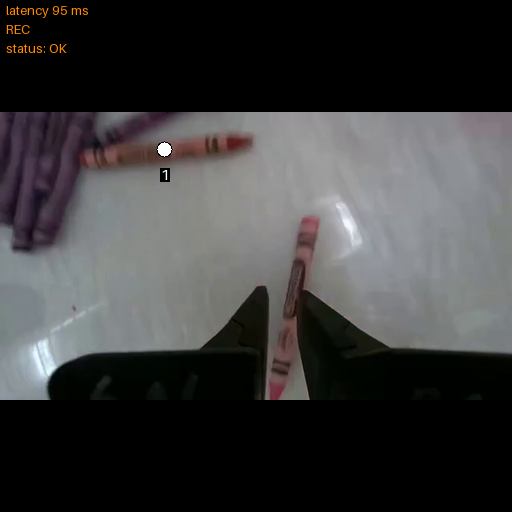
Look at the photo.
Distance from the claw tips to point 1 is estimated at 118 millimeters.
